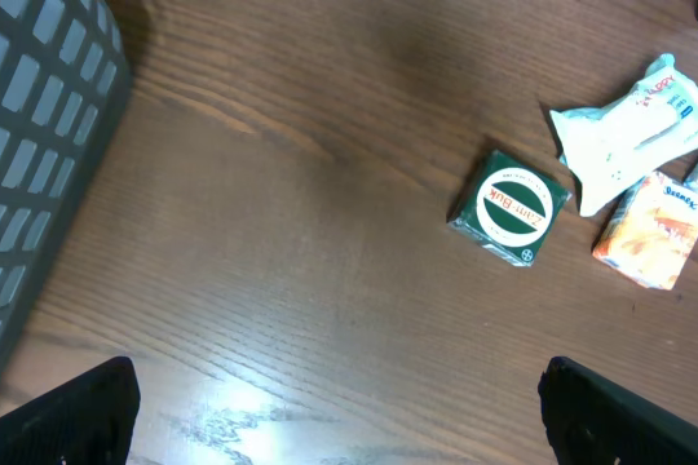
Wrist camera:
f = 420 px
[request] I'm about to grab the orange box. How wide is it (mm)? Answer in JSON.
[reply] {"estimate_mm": 57}
